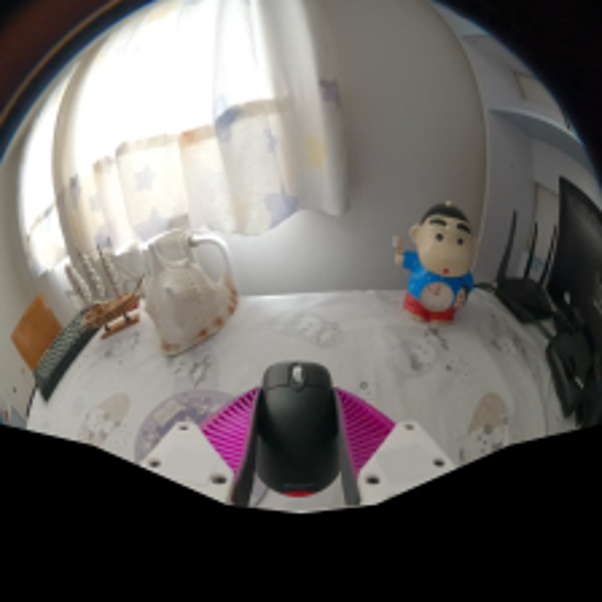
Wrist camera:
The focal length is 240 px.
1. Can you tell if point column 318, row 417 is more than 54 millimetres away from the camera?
Yes.
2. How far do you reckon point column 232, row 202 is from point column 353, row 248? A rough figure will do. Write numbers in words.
Three hundred eighty-one millimetres.
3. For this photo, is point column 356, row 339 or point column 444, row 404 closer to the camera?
Point column 444, row 404.
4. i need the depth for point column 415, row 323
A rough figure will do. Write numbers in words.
Four hundred eighteen millimetres.
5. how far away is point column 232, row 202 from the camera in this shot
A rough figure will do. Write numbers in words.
Five hundred thirty-four millimetres.
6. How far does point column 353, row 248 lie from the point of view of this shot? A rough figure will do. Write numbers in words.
Seven hundred two millimetres.
